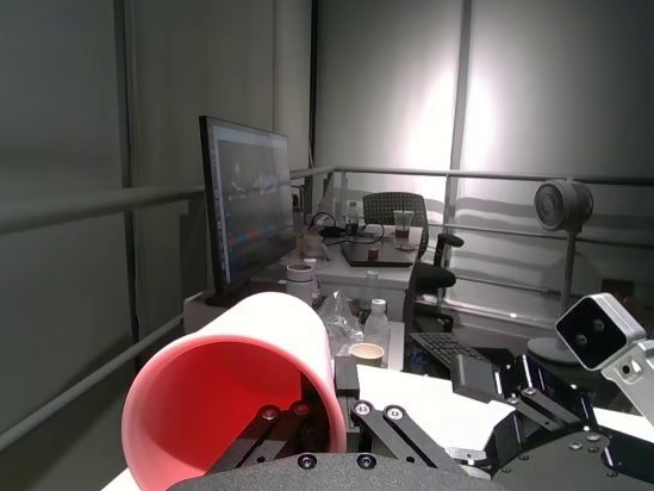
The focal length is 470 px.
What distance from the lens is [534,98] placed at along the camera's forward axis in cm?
266.6

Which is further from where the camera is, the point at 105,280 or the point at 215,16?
the point at 215,16

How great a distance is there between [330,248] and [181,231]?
2.138 ft

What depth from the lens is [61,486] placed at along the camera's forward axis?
42.37 inches

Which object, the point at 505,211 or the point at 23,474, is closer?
the point at 23,474

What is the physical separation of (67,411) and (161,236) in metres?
0.51

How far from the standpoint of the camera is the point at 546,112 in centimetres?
265.9

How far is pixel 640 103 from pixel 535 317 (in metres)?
1.30

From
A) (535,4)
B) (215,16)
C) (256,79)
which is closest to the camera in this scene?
(215,16)

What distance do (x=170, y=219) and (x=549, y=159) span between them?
223.1 centimetres

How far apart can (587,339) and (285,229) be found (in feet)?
3.79

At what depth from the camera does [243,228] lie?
1080 mm

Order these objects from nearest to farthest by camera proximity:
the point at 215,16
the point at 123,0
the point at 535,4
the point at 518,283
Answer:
the point at 123,0 → the point at 215,16 → the point at 535,4 → the point at 518,283

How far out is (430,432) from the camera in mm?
560

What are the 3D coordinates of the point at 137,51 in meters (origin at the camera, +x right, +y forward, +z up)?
(-0.496, 1.185, 0.507)

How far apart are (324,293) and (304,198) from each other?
129.5 cm

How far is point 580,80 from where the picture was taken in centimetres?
256.8

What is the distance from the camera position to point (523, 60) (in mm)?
2643

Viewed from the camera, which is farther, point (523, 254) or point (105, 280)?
point (523, 254)

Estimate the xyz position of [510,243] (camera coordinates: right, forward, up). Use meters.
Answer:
(1.105, 2.870, 0.012)

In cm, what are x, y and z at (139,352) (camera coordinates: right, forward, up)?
(-42.0, 102.9, -24.0)

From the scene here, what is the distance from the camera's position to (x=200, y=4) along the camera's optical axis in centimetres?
150.1

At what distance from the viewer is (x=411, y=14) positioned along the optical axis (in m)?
2.80
